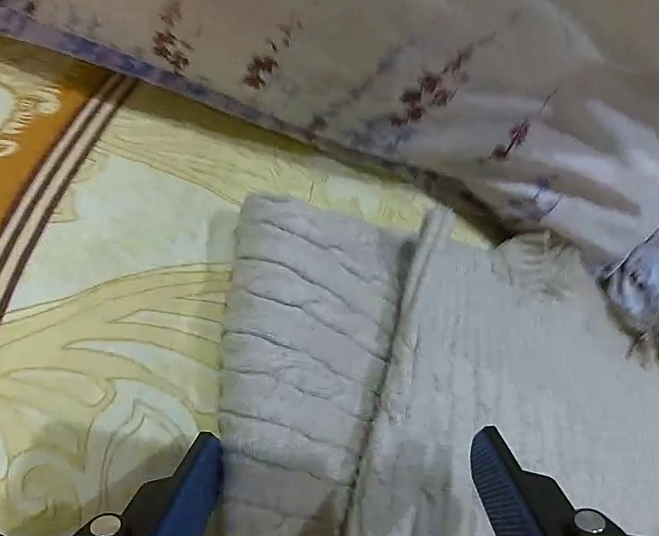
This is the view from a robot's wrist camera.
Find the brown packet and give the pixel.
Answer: Not visible.
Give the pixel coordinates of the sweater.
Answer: [491, 360]
